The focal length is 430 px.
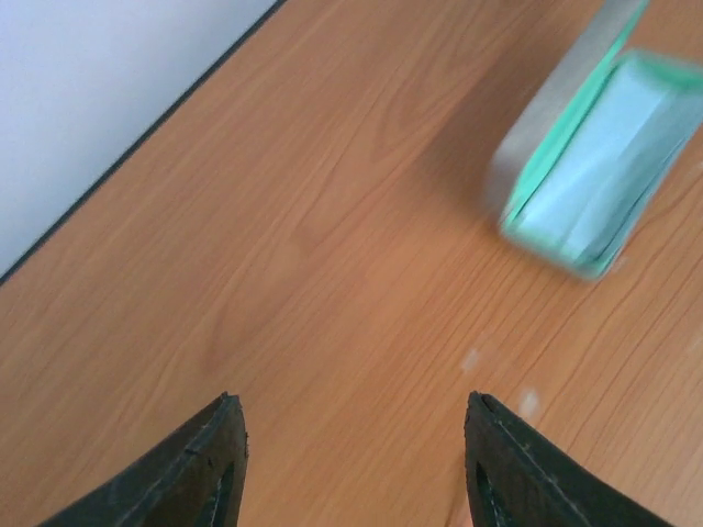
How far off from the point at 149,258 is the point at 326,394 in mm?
183

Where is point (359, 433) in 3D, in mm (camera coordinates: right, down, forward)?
(7, 100, 254)

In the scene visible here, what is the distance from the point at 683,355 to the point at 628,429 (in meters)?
0.051

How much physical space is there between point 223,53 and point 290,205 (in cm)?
22.8

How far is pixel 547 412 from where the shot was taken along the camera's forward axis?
0.772 ft

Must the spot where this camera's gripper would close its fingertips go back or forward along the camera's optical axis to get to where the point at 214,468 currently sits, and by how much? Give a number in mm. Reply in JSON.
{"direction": "back", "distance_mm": 17}

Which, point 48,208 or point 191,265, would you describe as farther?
point 48,208

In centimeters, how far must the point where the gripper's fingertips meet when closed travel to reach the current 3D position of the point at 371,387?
17.3

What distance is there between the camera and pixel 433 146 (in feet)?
1.045

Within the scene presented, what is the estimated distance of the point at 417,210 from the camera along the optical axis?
30.1cm

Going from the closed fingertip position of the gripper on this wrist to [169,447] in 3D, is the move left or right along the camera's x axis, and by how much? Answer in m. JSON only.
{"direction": "left", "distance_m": 0.030}

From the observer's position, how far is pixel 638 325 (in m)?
0.241

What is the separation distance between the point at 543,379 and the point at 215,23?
0.427 meters

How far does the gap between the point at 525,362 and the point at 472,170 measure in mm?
136

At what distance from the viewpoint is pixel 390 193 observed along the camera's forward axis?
311 millimetres

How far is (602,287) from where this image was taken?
0.253 metres

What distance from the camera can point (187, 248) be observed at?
33.5 cm

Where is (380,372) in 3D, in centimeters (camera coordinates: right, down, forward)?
(2.0, 6.6, 26.5)

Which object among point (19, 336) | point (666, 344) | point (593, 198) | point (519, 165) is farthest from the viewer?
point (19, 336)

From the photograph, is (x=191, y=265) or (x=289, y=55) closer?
(x=191, y=265)

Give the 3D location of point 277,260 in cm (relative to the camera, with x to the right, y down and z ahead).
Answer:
(-5.1, -0.3, 31.2)

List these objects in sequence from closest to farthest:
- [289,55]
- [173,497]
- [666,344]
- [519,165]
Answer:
[173,497] → [519,165] → [666,344] → [289,55]

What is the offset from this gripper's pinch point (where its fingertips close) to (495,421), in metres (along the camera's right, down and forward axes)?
(0.025, -0.007, -0.018)

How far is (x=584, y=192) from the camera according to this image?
27.3 cm

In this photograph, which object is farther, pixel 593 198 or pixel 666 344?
pixel 593 198

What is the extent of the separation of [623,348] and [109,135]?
1.470ft

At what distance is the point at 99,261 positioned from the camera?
1.152 feet
